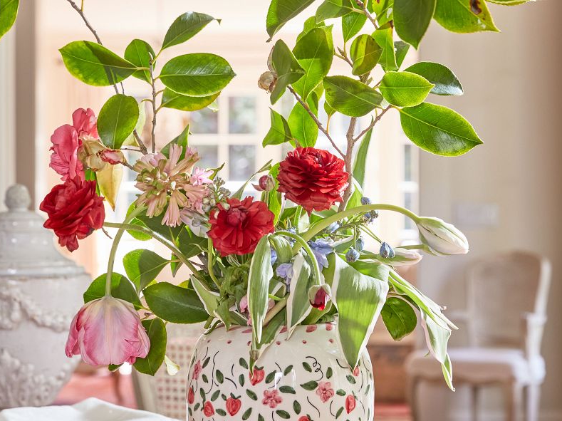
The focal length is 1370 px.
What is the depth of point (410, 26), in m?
1.312
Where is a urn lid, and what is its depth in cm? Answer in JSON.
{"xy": [17, 245], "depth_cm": 240.9}
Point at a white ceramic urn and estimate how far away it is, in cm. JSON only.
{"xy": [13, 309], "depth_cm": 233.3}
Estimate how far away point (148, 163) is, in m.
1.445
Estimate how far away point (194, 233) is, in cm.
149.3
